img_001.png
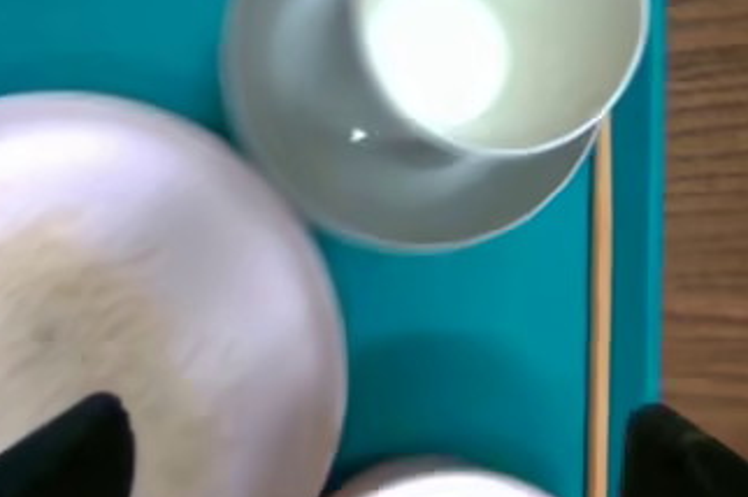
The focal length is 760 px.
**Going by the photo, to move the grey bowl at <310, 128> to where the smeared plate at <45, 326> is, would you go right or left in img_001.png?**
Left

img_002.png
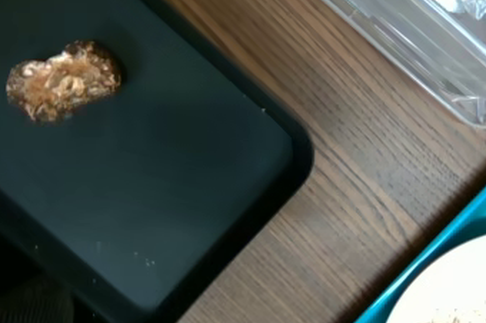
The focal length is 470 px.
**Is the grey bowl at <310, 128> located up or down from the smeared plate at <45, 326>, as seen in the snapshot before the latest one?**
Up

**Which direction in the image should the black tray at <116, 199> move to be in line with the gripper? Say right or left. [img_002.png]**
Right

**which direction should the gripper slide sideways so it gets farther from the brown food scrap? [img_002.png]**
Right

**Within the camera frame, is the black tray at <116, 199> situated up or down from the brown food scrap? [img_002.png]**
Down

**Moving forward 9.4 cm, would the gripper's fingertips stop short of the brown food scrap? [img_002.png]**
Yes

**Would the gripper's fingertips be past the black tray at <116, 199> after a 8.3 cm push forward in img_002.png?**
No

